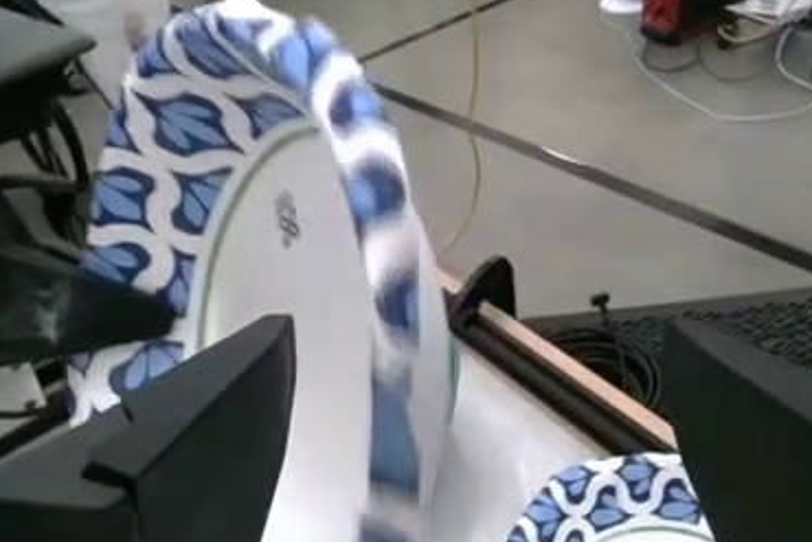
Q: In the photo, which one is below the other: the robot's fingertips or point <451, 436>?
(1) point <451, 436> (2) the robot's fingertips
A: 1
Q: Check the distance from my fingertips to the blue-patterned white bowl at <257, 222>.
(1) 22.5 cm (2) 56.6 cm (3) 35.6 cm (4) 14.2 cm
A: 4
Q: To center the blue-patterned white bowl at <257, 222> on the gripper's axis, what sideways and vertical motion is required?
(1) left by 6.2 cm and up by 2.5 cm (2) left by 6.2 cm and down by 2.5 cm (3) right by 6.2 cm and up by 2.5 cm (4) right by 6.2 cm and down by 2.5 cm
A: 2
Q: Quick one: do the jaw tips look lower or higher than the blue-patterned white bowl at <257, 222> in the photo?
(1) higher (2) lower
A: 2
